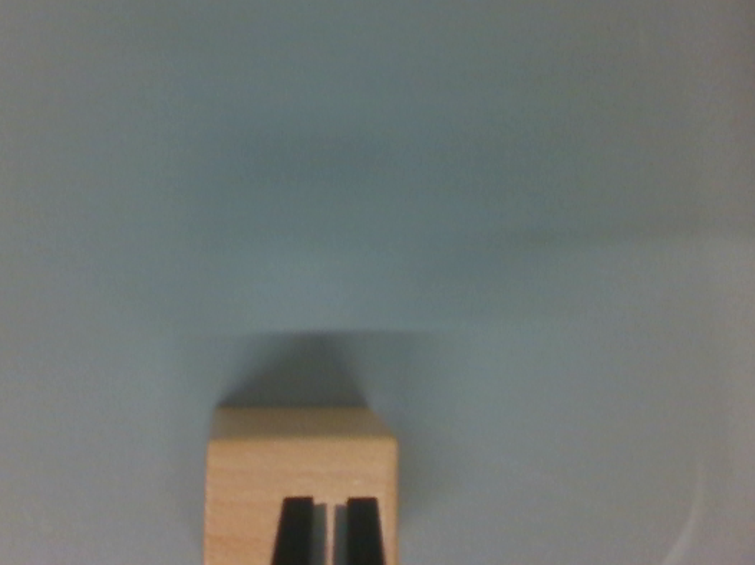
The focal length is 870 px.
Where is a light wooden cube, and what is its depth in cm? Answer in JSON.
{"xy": [332, 456], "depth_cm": 20.4}
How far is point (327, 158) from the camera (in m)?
0.246
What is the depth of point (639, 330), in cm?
25.8
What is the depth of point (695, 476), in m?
0.260
